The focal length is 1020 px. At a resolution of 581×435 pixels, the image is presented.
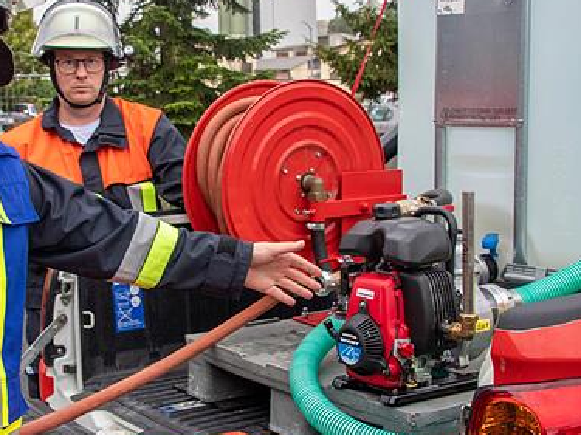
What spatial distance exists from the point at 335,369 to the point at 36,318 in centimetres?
160

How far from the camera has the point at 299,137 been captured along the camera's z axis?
10.4ft

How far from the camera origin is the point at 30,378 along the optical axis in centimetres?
376

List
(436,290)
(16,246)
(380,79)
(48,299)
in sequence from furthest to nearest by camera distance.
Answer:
(380,79) → (48,299) → (436,290) → (16,246)

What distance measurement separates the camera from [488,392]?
1660 mm

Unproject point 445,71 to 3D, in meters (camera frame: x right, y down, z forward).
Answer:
(0.52, -0.49, 3.55)

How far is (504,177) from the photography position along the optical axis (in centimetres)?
342

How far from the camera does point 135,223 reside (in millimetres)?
2658

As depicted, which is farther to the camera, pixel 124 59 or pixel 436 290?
pixel 124 59

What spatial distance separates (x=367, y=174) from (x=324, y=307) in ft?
2.66

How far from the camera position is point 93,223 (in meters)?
2.60

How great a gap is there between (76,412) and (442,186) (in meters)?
1.56

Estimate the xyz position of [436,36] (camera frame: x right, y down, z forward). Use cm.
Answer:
(50, -62, 361)

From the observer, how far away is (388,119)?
822 inches

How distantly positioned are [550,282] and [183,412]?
1171 millimetres

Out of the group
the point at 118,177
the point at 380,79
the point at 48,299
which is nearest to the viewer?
the point at 48,299

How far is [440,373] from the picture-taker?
280 centimetres

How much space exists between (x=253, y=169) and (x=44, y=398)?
114cm

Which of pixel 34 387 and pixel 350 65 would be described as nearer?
pixel 34 387

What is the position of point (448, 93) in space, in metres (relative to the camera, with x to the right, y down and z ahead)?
(0.53, -0.42, 3.56)

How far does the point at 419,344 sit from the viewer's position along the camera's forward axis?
2724mm

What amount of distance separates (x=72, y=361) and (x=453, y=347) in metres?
1.28

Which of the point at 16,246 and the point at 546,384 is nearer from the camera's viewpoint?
the point at 546,384
